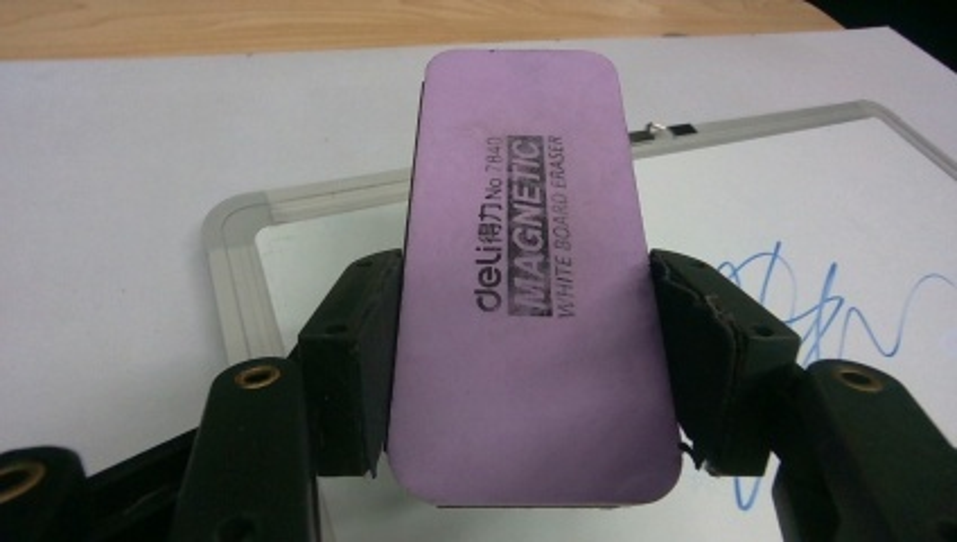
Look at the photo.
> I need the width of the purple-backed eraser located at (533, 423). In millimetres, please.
47 millimetres
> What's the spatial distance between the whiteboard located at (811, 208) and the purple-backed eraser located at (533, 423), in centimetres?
26.4 centimetres
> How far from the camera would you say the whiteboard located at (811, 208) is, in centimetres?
27.0 centimetres
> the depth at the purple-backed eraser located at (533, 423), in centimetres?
8.3 centimetres
